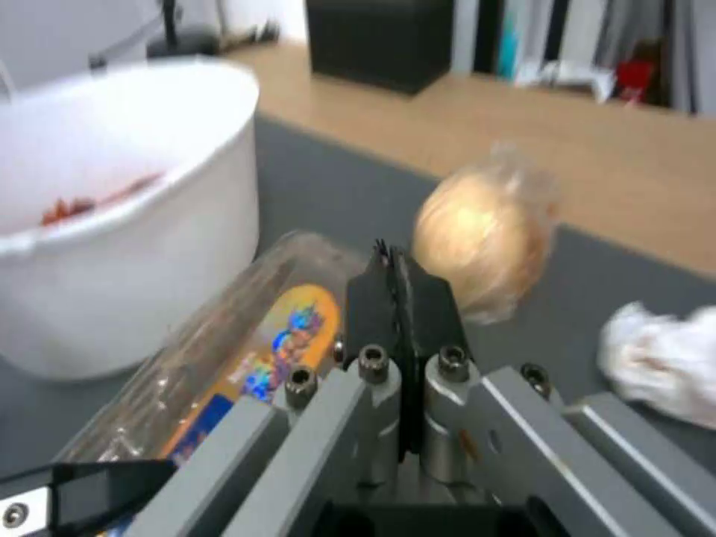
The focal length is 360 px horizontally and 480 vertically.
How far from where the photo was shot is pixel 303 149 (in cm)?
42.3

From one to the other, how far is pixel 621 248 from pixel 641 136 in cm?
18.0

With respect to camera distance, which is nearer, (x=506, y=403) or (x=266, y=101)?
(x=506, y=403)

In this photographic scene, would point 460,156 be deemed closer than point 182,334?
No

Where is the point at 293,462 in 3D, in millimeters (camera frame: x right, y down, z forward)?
(-12, 27, 65)

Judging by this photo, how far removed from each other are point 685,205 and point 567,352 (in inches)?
7.56

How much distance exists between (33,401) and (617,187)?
47.5 cm

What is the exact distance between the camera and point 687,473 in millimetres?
65

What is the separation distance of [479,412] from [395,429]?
0.072 feet

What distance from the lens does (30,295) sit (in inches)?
6.77

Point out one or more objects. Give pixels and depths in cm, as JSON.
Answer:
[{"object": "crumpled white tissue", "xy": [660, 367], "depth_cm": 18.1}]

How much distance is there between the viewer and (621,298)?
0.243 m

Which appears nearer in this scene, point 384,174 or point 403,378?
point 403,378

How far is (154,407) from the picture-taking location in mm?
213

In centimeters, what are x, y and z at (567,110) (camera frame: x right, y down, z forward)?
(25.9, -14.2, 44.5)

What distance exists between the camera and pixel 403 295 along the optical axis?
0.387 feet

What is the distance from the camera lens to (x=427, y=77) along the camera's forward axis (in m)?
0.538

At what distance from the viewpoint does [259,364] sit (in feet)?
0.729
